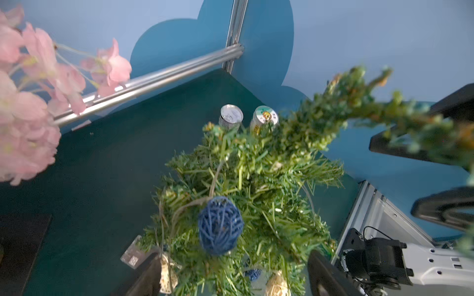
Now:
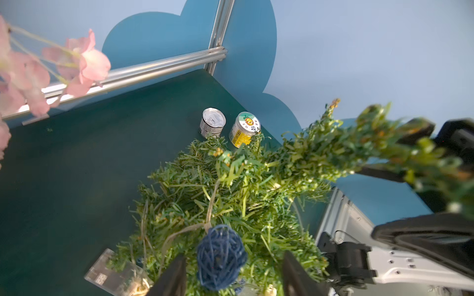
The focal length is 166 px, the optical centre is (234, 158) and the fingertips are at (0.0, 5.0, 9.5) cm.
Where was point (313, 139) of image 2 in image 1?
[301, 110]
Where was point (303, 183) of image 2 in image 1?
[296, 156]
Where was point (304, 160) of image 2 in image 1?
[295, 132]
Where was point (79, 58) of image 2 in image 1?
[106, 63]
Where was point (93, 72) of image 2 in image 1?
[118, 74]
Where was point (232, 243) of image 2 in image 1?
[229, 212]
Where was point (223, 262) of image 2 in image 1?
[220, 227]
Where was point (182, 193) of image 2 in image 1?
[195, 178]
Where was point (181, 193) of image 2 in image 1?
[194, 179]
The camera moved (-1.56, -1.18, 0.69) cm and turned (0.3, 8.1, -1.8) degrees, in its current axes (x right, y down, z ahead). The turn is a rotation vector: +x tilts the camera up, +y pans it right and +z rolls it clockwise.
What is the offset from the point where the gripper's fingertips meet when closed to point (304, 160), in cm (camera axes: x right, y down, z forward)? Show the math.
Match in image 1: (295, 132)
Lens distortion: small
Corrected for the turn = (295, 132) rotated by (-0.3, -8.1, 1.8) degrees = (270, 135)
Parallax in x = 270 − 304 = -34 px
Pixels from centre = 270 − 234 = 36 px
Depth = (focal length × move right − pixels from centre × move ahead) ÷ parallax = (166 × (-1.56) − 36 × 0.69) ÷ (-34) = (-258.96 − 24.84) ÷ (-34) = -283.8 ÷ (-34) = 8.3 cm
Right of the camera = (x − centre x) × depth ÷ focal length = (304 − 234) × 8.3 ÷ 166 = 3.5 cm
Down from the camera = (y − centre y) × depth ÷ focal length = (160 − 158) × 8.3 ÷ 166 = 0.1 cm
From the fingertips = (right, down, depth) − fingertips = (3.5, 0.1, 8.3) − (0.0, 5.0, 9.5) = (3.5, -4.9, -1.2) cm
Between the fingers? no
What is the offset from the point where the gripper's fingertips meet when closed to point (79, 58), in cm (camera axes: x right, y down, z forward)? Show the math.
Match in image 1: (106, 63)
Lens distortion: small, but non-square pixels can throw off triangulation
Estimated depth ≈ 13.2 cm
Right of the camera ≈ -12.3 cm
Down from the camera ≈ -7.5 cm
From the fingertips = (right, down, depth) − fingertips = (-12.3, -7.5, 13.2) − (0.0, 5.0, 9.5) = (-12.3, -12.5, 3.7) cm
Between the fingers? no
